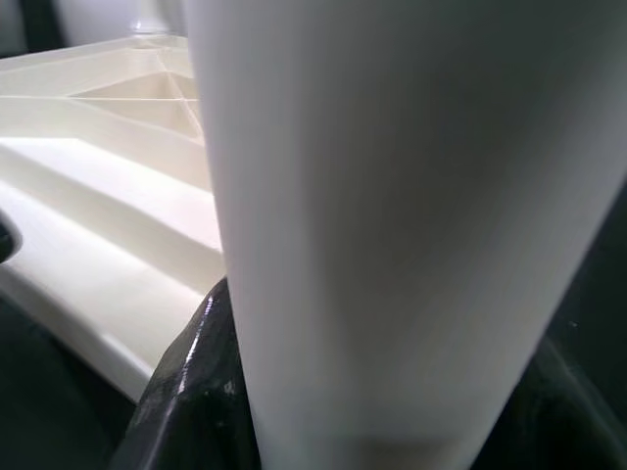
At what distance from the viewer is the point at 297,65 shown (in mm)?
45

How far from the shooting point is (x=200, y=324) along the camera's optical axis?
63 millimetres

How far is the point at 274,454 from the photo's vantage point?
0.061 meters

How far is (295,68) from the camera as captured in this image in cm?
4.5

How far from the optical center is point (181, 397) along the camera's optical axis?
55 mm

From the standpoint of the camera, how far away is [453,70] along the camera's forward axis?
1.62 inches

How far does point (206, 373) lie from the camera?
0.057 meters

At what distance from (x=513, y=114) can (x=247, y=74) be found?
0.031m

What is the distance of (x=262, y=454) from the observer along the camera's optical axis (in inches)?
2.44

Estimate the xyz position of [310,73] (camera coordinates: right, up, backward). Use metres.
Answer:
(0.000, 0.018, -0.045)

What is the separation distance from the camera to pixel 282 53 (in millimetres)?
45

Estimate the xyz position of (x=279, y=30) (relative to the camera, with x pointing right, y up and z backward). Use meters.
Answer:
(-0.004, 0.022, -0.044)

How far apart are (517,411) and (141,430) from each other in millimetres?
54

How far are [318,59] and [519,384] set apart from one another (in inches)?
2.10

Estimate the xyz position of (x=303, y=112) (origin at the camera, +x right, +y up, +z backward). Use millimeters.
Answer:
(-1, 14, -46)

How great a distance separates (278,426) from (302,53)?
5.1cm
